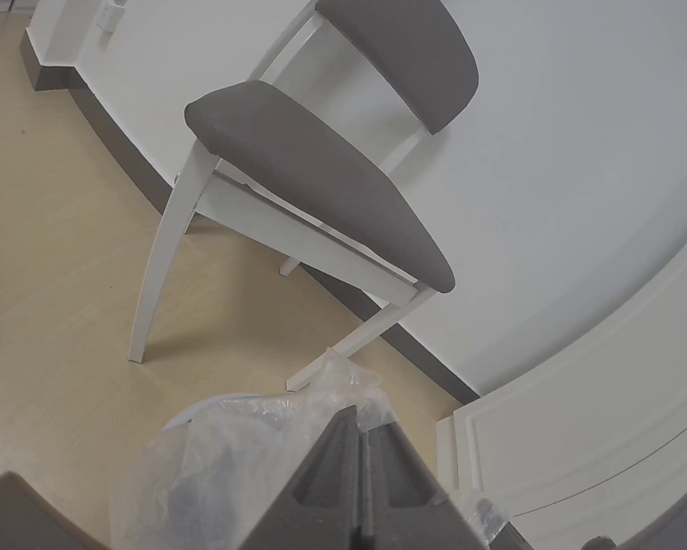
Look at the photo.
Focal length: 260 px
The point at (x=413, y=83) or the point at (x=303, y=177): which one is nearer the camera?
the point at (x=303, y=177)
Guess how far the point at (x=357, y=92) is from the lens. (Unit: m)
0.621 metres
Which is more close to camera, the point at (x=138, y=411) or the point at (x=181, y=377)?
the point at (x=138, y=411)
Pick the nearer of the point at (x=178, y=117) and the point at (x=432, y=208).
the point at (x=178, y=117)
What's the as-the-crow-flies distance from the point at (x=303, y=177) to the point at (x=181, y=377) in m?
0.434 metres
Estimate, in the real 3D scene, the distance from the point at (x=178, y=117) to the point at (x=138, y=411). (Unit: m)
0.611 metres
